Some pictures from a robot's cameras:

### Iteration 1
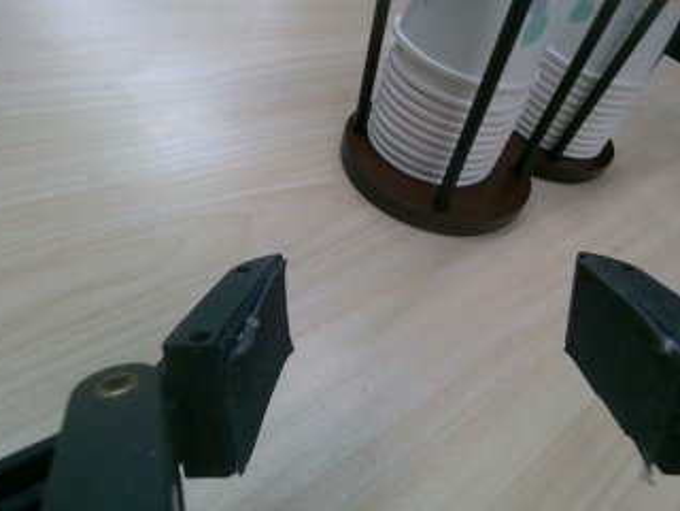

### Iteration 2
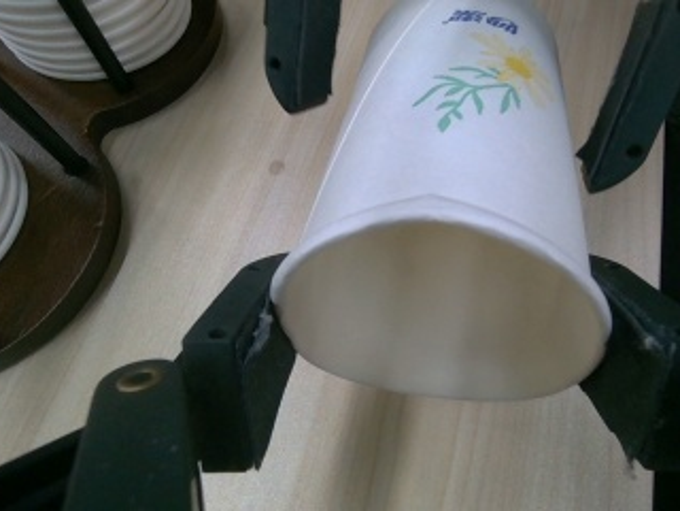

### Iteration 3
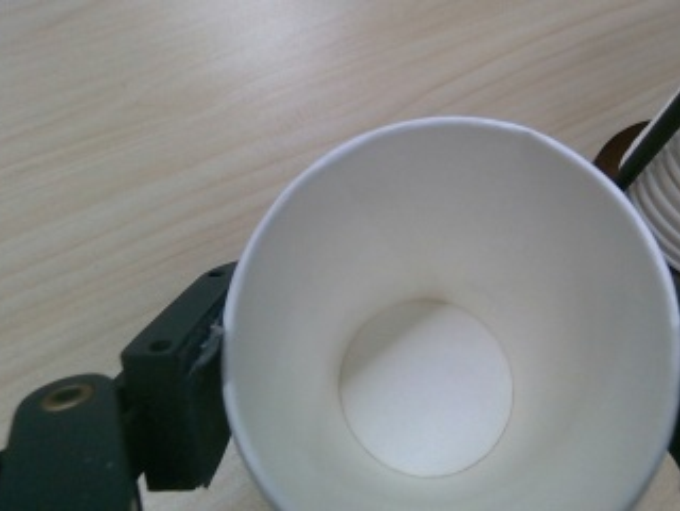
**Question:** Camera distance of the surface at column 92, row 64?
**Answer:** 21.0 centimeters

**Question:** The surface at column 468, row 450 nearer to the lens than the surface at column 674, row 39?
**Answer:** yes

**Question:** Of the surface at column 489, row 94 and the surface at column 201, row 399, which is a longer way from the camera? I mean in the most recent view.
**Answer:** the surface at column 489, row 94

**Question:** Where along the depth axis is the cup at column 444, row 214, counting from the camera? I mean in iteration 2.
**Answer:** 5.5 centimeters

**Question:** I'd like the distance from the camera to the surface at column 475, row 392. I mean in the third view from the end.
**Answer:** 16.7 centimeters

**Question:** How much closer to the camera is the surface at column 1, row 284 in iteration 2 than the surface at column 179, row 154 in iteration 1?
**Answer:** 6.5 centimeters

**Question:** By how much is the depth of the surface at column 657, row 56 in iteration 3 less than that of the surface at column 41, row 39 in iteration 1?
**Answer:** 4.2 centimeters

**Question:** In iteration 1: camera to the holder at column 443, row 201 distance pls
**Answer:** 21.2 centimeters

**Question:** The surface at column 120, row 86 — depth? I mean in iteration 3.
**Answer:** 20.4 centimeters

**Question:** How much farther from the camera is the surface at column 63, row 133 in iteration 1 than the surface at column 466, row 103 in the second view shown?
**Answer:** 15.2 centimeters

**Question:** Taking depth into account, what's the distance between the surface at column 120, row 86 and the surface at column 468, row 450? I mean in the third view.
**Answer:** 19.7 centimeters

